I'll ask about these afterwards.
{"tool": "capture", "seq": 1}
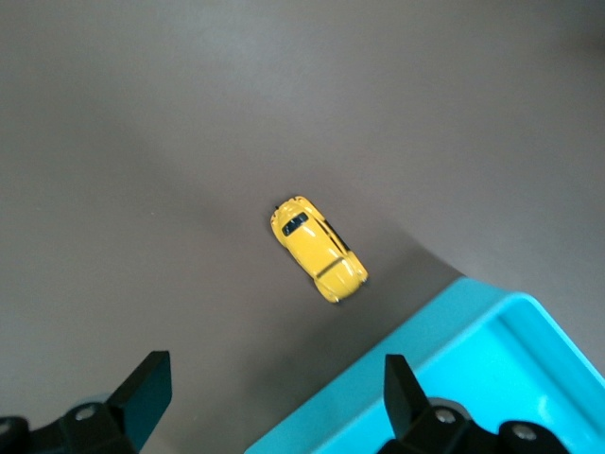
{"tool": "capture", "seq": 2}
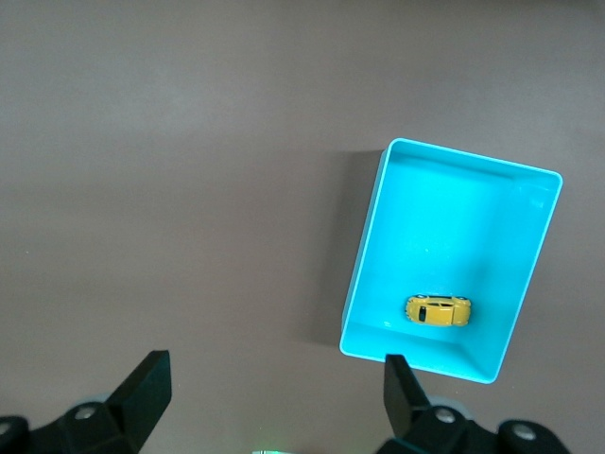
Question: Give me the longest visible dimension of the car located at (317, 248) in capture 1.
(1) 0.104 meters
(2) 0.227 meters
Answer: 1

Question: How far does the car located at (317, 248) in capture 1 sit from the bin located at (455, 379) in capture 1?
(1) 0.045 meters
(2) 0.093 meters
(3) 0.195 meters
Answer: 3

